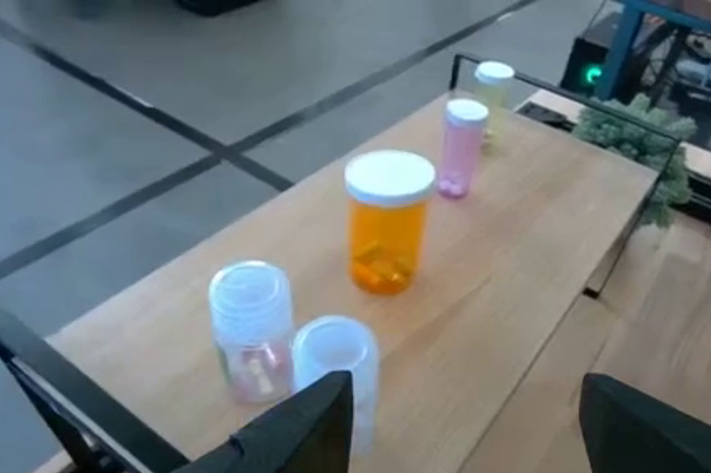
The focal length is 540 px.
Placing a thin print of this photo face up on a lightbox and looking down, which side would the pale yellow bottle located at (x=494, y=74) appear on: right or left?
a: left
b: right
b

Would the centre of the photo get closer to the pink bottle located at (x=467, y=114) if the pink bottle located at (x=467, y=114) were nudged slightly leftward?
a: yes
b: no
a

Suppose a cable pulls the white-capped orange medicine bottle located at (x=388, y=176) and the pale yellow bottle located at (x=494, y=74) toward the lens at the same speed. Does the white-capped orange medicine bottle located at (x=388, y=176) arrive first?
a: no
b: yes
b

